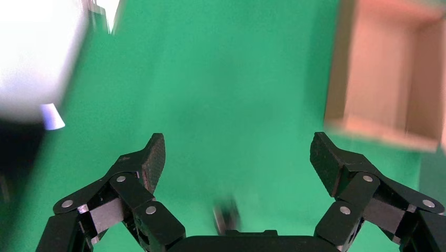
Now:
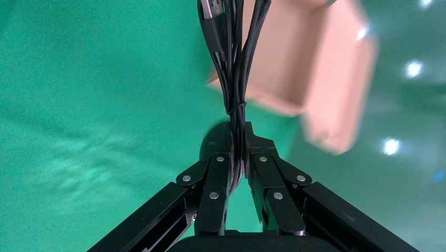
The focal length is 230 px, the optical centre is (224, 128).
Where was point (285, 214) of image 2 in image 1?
on the gripper
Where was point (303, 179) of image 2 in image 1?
on the gripper
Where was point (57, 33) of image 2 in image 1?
[170, 81]
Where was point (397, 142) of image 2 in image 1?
out of view
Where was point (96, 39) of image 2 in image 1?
[204, 80]
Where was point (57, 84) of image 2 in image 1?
[175, 131]
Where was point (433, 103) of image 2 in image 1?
out of view
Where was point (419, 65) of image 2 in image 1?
out of view
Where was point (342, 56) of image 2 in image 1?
out of view
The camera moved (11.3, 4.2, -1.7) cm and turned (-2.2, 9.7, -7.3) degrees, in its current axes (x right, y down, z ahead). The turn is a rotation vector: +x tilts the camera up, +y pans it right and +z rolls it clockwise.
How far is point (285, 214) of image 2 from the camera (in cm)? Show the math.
Same point in image 1: it moves with the camera, so can't triangulate
Depth by eye ≈ 8.0 cm
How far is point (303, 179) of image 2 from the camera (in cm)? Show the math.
Same point in image 1: it moves with the camera, so can't triangulate
Depth by eye ≈ 10.0 cm
